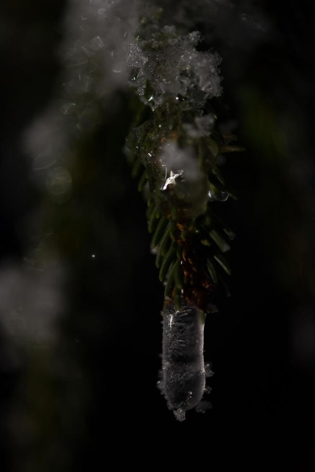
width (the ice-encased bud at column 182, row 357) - 0.010 m
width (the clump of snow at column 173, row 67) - 0.022 m
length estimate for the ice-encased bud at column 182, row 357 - 0.028 m
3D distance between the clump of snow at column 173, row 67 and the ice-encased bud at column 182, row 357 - 0.068 m
